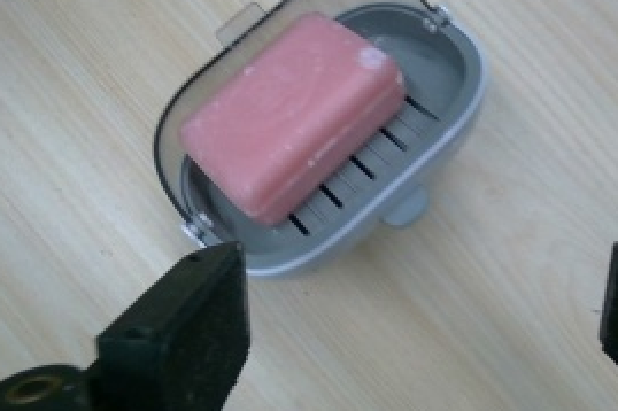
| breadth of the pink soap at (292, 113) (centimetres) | 5.0 |
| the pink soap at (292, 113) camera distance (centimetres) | 17.6 |
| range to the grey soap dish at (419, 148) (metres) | 0.183 |
